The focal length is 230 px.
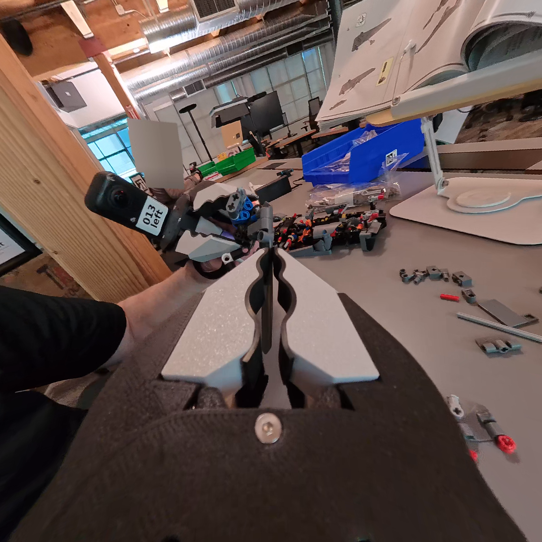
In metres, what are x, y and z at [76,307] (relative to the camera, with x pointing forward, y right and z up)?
(0.326, -0.279, -0.053)

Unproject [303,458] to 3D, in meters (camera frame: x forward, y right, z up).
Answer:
(0.045, 0.007, -0.037)

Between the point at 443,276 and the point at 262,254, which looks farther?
the point at 443,276

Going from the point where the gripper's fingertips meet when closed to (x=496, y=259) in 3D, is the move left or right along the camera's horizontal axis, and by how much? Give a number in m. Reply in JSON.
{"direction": "right", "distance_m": 0.260}

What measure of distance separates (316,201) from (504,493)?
53.9 centimetres

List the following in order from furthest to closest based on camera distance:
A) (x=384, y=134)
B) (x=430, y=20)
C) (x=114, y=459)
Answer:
(x=384, y=134) > (x=430, y=20) > (x=114, y=459)

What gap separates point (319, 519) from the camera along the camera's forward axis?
38 mm

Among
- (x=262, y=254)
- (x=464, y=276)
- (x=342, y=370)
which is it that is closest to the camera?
(x=342, y=370)

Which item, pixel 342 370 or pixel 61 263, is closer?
pixel 342 370

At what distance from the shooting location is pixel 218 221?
0.270 meters

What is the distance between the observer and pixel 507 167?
417mm

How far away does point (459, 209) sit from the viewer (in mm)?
353

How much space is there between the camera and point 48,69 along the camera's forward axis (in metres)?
3.611

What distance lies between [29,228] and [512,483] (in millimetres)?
838

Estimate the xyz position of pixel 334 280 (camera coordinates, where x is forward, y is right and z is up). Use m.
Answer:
(0.336, 0.094, -0.014)

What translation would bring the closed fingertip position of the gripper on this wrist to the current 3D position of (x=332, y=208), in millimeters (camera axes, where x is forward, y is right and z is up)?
(292, 119, 108)

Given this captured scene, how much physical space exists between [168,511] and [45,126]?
739 millimetres

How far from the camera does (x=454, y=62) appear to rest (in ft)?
0.865

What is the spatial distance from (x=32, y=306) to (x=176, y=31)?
508.1 centimetres

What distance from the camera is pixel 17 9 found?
306.5cm

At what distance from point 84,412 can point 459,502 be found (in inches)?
16.04

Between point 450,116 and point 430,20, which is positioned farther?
point 450,116

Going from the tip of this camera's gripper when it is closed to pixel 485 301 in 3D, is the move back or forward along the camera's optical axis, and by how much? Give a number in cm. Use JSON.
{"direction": "forward", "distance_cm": 7.1}

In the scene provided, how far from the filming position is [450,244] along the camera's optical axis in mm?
308

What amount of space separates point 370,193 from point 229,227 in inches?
14.25

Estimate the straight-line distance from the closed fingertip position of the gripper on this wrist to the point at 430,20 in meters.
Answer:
0.422

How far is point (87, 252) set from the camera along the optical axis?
0.589 metres
